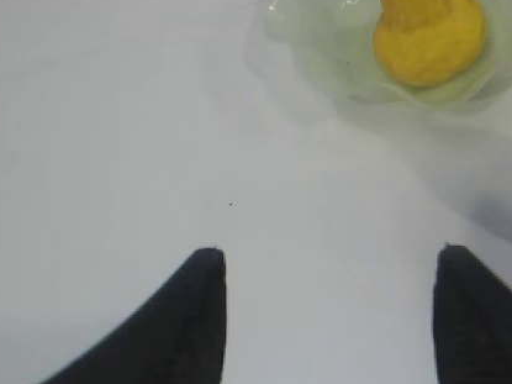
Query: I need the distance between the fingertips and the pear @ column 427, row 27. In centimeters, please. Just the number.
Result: 28.1
